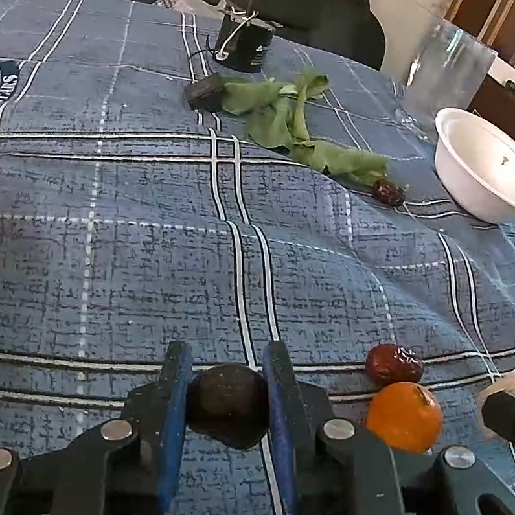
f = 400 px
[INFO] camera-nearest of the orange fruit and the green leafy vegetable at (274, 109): The orange fruit.
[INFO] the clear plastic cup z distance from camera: 38 cm.
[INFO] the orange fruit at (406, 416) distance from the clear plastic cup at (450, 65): 42 cm.
